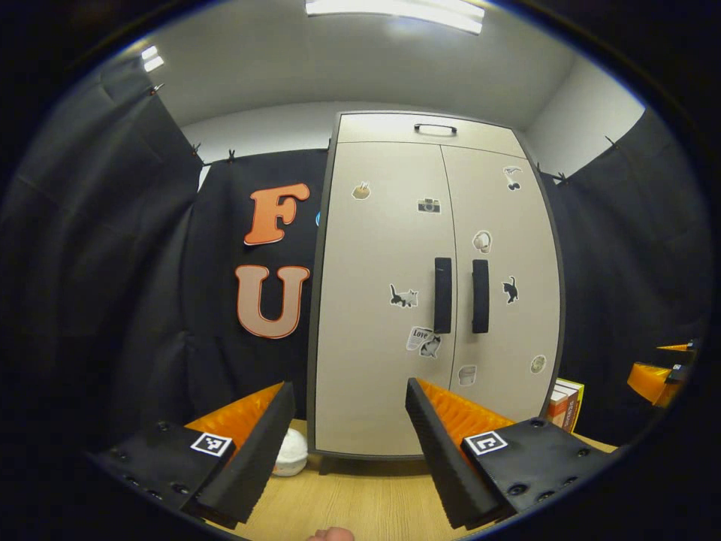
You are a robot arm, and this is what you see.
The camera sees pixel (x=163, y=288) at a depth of 65 centimetres.
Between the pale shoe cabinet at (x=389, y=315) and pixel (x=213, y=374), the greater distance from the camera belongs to pixel (x=213, y=374).
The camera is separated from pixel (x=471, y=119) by 51 centimetres.
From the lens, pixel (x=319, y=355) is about 40 centimetres away.
